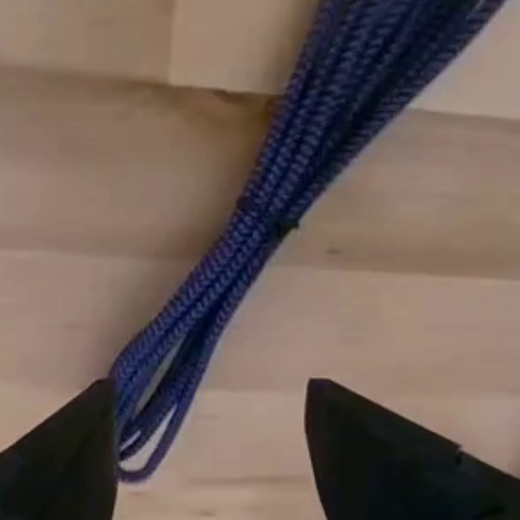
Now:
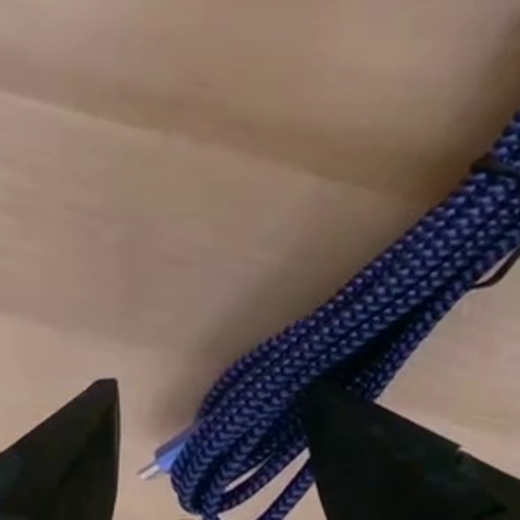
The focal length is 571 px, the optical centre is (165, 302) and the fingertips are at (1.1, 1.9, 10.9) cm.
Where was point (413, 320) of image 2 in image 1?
[217, 311]
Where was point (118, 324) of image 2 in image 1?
[37, 373]
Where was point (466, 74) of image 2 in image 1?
[198, 180]
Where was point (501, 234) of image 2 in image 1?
[258, 247]
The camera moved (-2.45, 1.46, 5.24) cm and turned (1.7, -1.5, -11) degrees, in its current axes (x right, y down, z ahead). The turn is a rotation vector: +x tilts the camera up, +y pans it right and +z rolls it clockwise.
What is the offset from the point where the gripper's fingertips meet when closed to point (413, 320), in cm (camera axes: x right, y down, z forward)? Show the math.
Same point in image 1: (217, 311)
Lens distortion: small
Without the rotation = (217, 311) rotated by (-1.7, 1.5, 11) degrees = (228, 339)
Disparity in x = 228 - 413 = -185 px
Pixels from centre = 228 - 165 = 63 px
Depth = (focal length * move right - pixels from centre * move ahead) / disparity = (571 * (-2.45) - 63 * 5.24) / (-185) = (-1398.95 - 330.12) / (-185) = -1729.07 / (-185) = 9.3 cm
Right of the camera = (x - centre x) * depth / focal length = (413 - 165) * 9.3 / 571 = 4.0 cm
Down from the camera = (y - centre y) * depth / focal length = (320 - 302) * 9.3 / 571 = 0.3 cm
Offset = (right, down, depth) - fingertips = (4.0, 0.3, 9.3) - (1.1, 1.9, 10.9) = (2.9, -1.6, -1.6) cm
If I closed now, would that point be between the fingertips? no
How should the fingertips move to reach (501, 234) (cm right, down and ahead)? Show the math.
Same point in image 1: (258, 247)
Lens distortion: small
Without the rotation = (258, 247) rotated by (-1.7, 1.5, 11) degrees = (280, 284)
Disparity in x = 280 - 501 = -221 px
Pixels from centre = 280 - 165 = 115 px
Depth = (focal length * move right - pixels from centre * move ahead) / disparity = (571 * (-2.45) - 115 * 5.24) / (-221) = (-1398.95 - 602.6) / (-221) = -2001.55 / (-221) = 9.1 cm
Right of the camera = (x - centre x) * depth / focal length = (501 - 165) * 9.1 / 571 = 5.4 cm
Down from the camera = (y - centre y) * depth / focal length = (234 - 302) * 9.1 / 571 = -1.1 cm
Offset = (right, down, depth) - fingertips = (5.4, -1.1, 9.1) - (1.1, 1.9, 10.9) = (4.3, -3.0, -1.8) cm
If I closed now, would that point be between the fingertips? no
